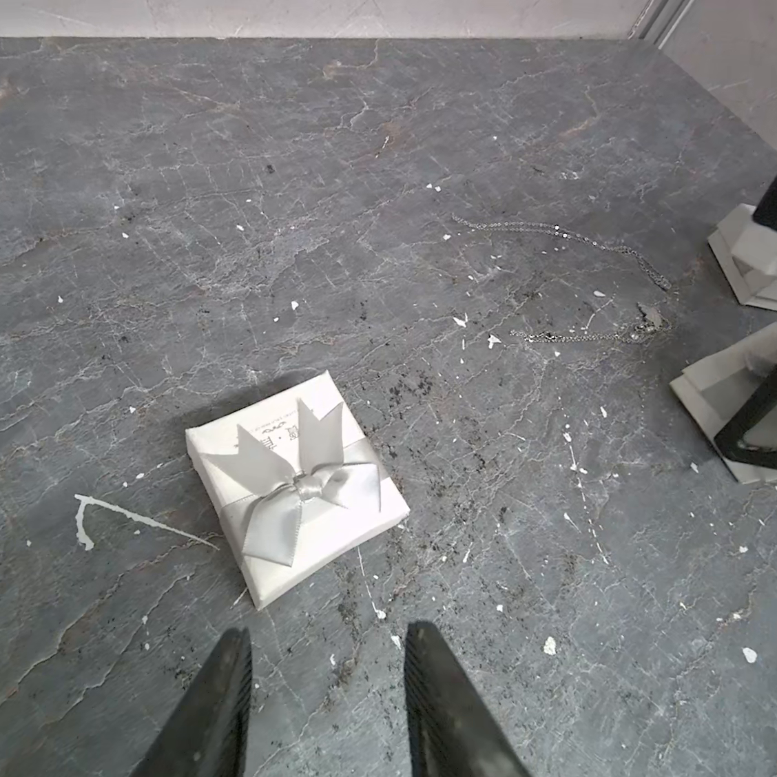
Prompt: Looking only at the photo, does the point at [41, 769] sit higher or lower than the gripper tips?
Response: Lower.

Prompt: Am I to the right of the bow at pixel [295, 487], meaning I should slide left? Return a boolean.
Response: true

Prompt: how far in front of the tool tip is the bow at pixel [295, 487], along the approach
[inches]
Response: Roughly 3.6 inches.

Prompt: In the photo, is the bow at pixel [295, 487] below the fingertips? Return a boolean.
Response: False.

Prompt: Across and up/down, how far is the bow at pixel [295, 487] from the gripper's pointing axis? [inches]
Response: Left by 0.5 inches / down by 1.2 inches.

